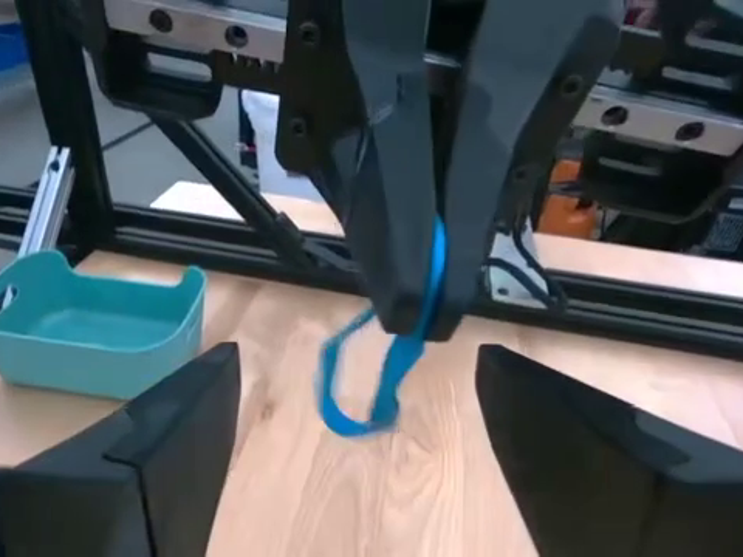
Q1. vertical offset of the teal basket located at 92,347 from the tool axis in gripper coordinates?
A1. down: 9.0 cm

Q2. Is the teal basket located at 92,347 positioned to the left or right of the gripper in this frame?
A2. left

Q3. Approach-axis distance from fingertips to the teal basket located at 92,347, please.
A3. 17.8 cm

